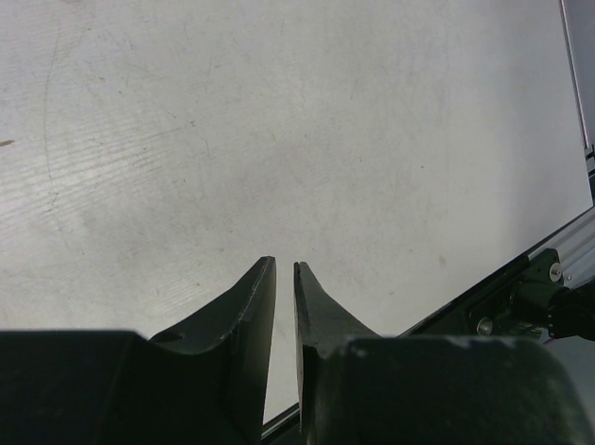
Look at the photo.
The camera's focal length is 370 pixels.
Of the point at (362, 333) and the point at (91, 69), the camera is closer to the point at (362, 333).
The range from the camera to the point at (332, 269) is forty-one centimetres.
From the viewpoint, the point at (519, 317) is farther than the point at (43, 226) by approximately twenty-two centimetres.
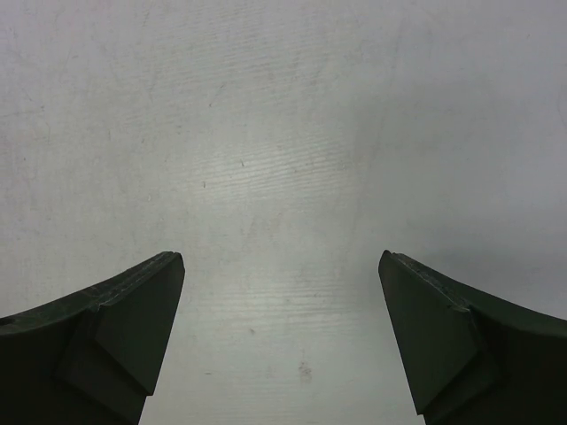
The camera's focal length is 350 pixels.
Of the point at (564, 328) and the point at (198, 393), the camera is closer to the point at (564, 328).
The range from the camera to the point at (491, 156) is twenty-five centimetres.
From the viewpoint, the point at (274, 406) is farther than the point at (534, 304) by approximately five centimetres.
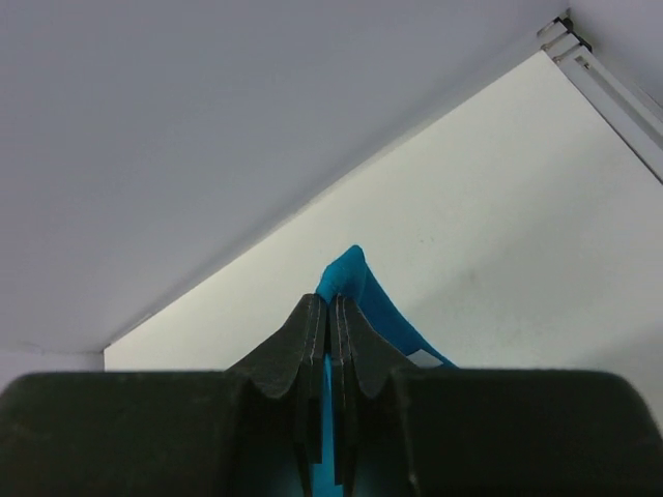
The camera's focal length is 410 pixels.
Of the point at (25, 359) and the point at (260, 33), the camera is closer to the point at (260, 33).
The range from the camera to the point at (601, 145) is fifty centimetres.
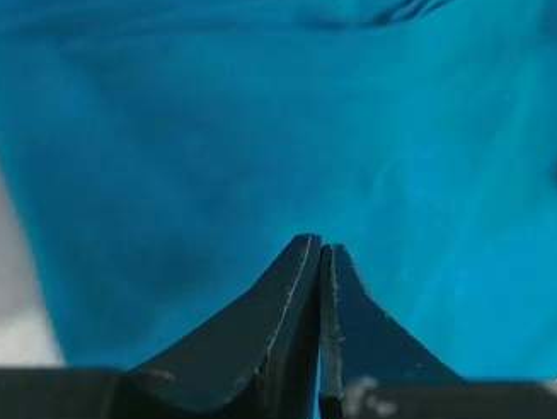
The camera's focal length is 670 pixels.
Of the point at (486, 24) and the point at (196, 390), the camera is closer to the point at (196, 390).
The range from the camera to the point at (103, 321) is eighteen centimetres.
